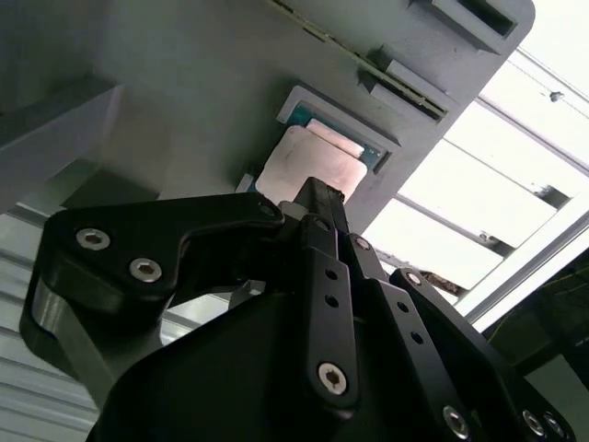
Guess how far the surface at (511, 214) is from the lens. Measure in inches.
8 inches
What's the range from the camera to the surface at (72, 55)? Measure in inches.
6 inches
How far back from the lens is the surface at (38, 108)? Measure in inches.
5 inches
Need depth of the surface at (574, 123) from the camera. Measure in inches.
7 inches
The surface at (560, 265) — depth? Measure in inches.
9 inches
whether the surface at (554, 310) is farther from the viewer than the surface at (530, 166)
yes
What's the straight distance from the surface at (38, 108) over to the surface at (72, 55)? Measure in inches.
2 inches
